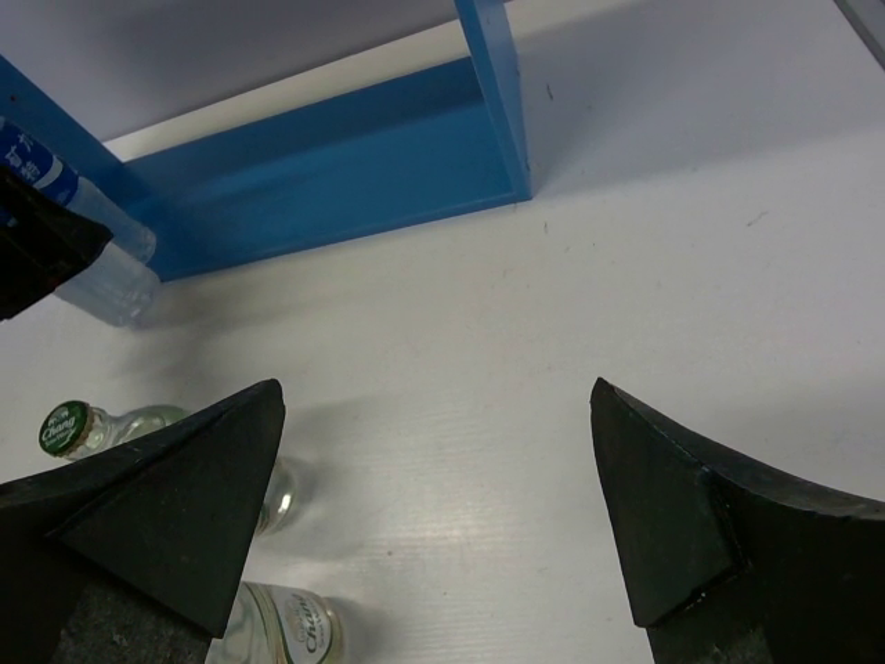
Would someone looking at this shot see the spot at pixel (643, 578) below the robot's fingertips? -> Yes.
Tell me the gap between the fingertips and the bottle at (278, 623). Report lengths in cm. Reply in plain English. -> The gap is 20.2 centimeters.
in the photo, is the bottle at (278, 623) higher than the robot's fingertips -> No.
